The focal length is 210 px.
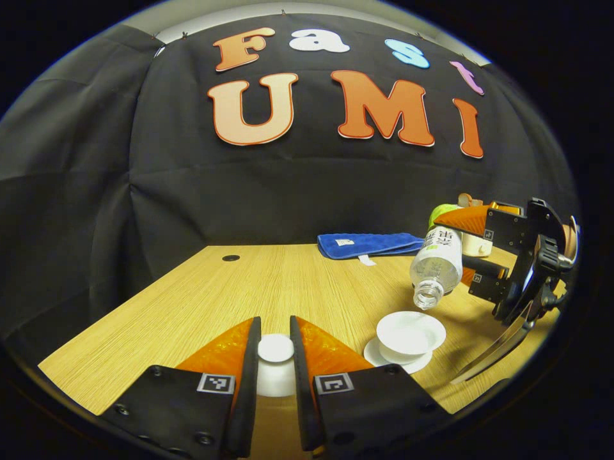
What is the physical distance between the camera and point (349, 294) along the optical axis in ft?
1.384

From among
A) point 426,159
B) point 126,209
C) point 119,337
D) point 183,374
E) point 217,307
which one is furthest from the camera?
point 426,159

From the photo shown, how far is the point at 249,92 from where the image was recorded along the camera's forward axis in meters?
0.562

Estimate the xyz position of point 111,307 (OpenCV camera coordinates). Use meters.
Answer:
(-0.623, 0.294, 0.387)

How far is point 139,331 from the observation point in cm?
21.3

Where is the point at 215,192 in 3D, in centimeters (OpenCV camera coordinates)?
(-32.4, -15.7, 67.3)

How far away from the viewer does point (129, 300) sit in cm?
29.5

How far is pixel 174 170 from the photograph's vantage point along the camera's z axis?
607 mm

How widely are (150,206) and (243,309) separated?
0.592 m

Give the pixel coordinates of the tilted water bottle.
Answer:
(437, 261)

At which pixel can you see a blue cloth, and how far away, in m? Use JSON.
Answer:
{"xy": [367, 245], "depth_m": 0.676}

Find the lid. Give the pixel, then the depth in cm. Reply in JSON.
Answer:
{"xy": [277, 350], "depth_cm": 10.1}

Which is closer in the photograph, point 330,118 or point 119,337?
point 119,337

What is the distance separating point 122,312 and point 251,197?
57.2 cm

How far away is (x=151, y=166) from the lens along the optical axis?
0.564 m

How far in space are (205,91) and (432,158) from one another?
35.39 inches

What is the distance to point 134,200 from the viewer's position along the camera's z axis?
0.554m

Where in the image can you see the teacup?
(410,333)

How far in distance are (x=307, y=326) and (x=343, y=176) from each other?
2.125 ft

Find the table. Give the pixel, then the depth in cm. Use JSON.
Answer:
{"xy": [194, 300], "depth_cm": 35.6}

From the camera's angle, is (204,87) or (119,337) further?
(204,87)

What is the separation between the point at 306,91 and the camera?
57.9 centimetres
